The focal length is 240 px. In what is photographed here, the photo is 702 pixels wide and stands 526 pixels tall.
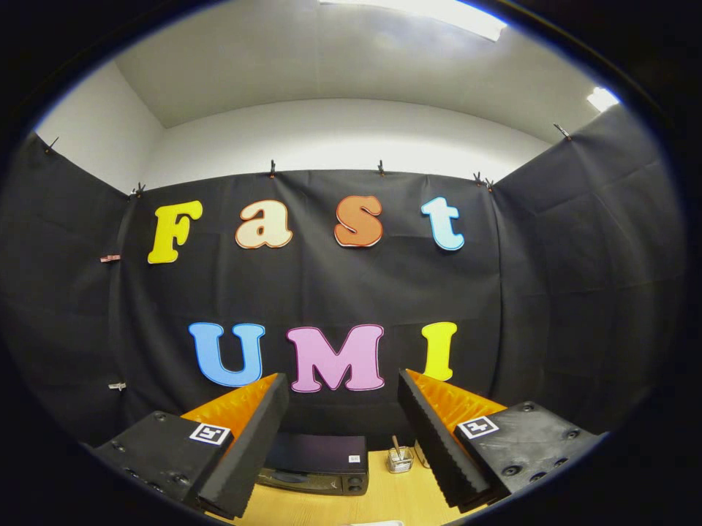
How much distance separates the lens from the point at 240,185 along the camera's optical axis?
0.88 metres

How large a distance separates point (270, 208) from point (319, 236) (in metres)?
0.24

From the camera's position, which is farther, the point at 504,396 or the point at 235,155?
the point at 235,155

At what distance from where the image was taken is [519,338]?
77.8 centimetres

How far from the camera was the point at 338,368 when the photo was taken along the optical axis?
74.9cm

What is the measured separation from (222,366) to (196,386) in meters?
0.20

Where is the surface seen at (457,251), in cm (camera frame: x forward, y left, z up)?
(90.1, -43.8, 5.5)

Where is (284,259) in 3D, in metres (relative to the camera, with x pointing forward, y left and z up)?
(0.829, 0.241, 0.014)

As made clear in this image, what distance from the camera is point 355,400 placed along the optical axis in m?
0.72

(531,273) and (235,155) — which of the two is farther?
(235,155)

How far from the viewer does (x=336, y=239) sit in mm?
866

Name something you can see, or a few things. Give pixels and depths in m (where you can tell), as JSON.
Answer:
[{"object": "light wooden table", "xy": [394, 497]}, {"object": "lit ceiling panel", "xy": [431, 14]}, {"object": "small clear glass jar", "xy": [400, 460]}, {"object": "black cloth booth wall", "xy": [321, 285], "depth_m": 0.814}]

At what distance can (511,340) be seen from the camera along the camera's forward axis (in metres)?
0.79

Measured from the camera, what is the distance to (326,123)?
135.6 cm

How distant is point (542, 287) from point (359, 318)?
0.81m

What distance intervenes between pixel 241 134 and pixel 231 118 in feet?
1.08

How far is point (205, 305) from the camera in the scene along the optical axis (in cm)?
75.5

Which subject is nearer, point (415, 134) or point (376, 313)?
point (376, 313)
